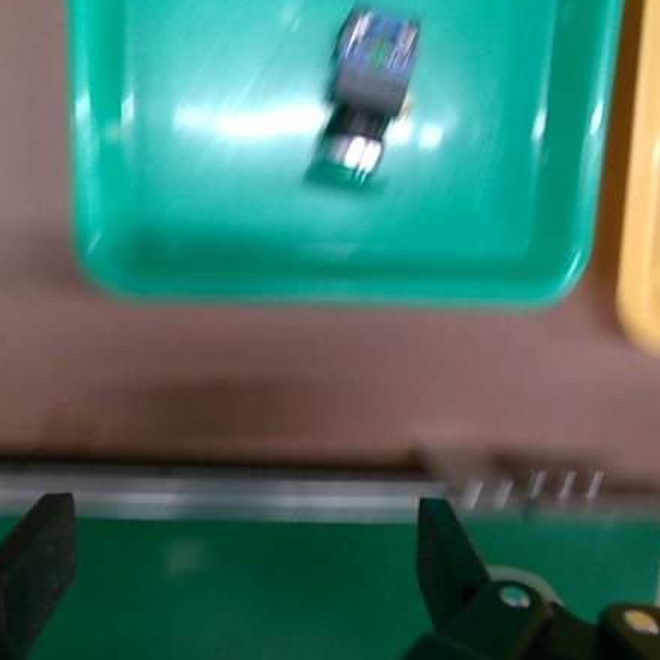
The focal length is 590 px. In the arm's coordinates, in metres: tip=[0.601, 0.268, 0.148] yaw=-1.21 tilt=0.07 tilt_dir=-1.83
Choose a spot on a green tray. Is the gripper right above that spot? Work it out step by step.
Green tray: at (183, 224)
Going straight down, the gripper lands at: (251, 367)
Gap right in the image ≈ -0.032 m
Gap up in the image ≈ 0.076 m
Image right, in the arm's axes = (cos(yaw), sin(yaw)) = (cos(-1.21), sin(-1.21)) = (0.353, -0.936)
Image up, in the arm's axes = (-sin(yaw), cos(yaw)) = (0.936, 0.353)
Move = gap right * image right + gap up * image up = -0.032 * (0.353, -0.936) + 0.076 * (0.936, 0.353) = (0.060, 0.057) m
Target = tip + move = (0.601, 0.268) + (0.060, 0.057) = (0.661, 0.325) m
Distance to move = sqrt(0.060^2 + 0.057^2) = 0.083 m
Lined up (within 0.02 m)? 0.083 >= 0.02, so no
